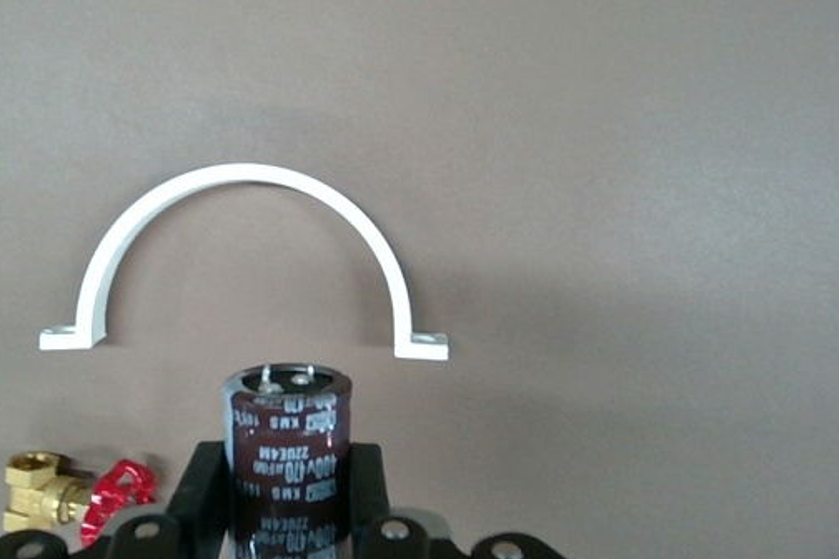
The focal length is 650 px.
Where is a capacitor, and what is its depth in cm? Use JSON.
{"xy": [285, 410], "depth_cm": 13.7}
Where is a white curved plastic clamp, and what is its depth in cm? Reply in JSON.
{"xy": [85, 333], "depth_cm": 31.1}
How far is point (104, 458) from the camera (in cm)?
34.1
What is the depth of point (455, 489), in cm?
34.0
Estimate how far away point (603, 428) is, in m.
0.337
